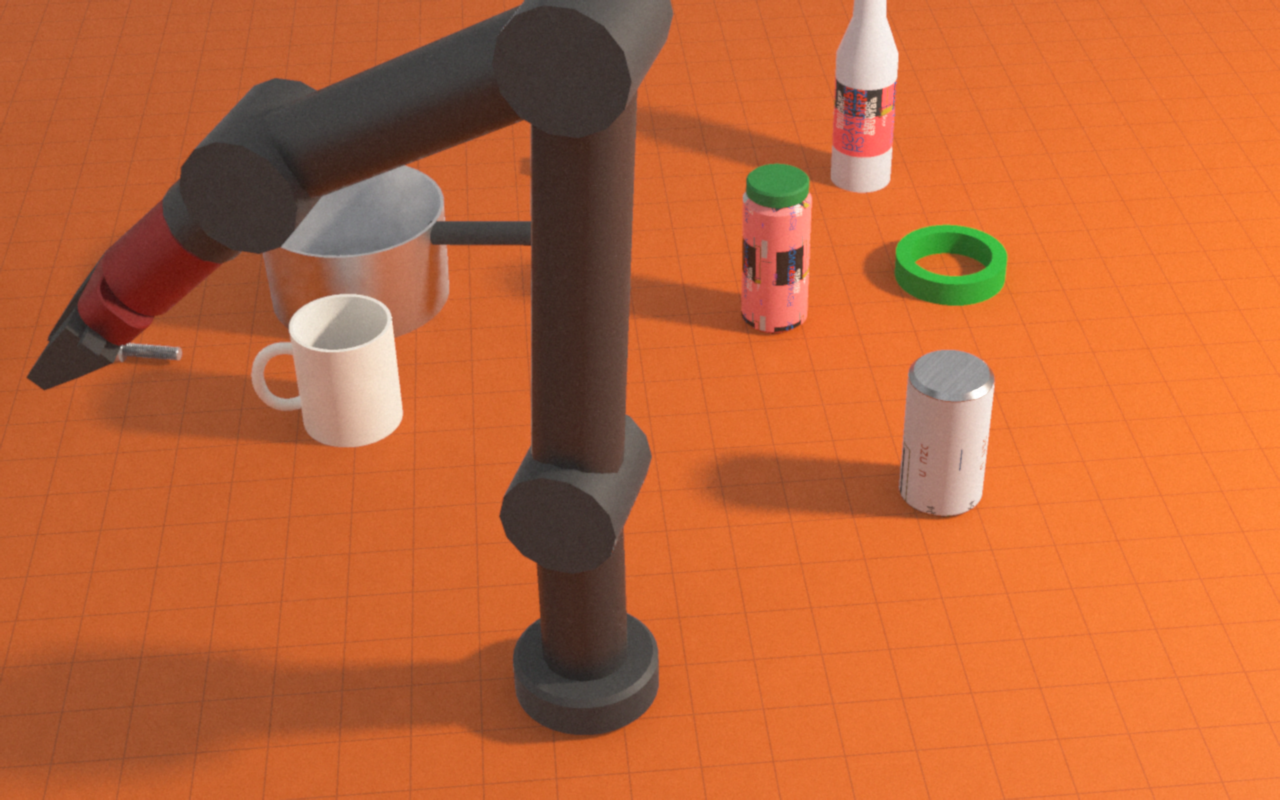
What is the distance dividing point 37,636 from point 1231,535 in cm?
92.0

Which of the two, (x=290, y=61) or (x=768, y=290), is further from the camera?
(x=290, y=61)

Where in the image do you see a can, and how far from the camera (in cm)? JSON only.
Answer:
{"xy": [946, 432], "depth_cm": 147.4}

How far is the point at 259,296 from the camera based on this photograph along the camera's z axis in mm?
1803

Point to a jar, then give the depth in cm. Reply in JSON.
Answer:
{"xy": [775, 248], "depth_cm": 167.6}

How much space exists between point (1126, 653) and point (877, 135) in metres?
0.675

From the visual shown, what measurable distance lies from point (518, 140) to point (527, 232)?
0.375m

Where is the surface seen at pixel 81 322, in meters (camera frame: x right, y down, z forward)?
(-0.372, -0.052, 1.279)

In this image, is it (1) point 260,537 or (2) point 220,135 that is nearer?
(2) point 220,135

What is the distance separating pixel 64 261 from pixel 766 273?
0.689m

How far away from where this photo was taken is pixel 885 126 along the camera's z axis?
1895mm

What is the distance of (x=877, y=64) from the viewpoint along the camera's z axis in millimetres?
1849

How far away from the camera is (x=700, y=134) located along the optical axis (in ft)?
6.672

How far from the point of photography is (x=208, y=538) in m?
1.526

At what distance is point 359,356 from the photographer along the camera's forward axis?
5.139 ft

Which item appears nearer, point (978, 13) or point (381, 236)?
point (381, 236)

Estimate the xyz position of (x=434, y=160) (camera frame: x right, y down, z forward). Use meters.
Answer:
(-0.214, -0.250, 2.001)

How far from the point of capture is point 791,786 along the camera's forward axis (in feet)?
4.290

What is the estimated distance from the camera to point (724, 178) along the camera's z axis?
77.15 inches
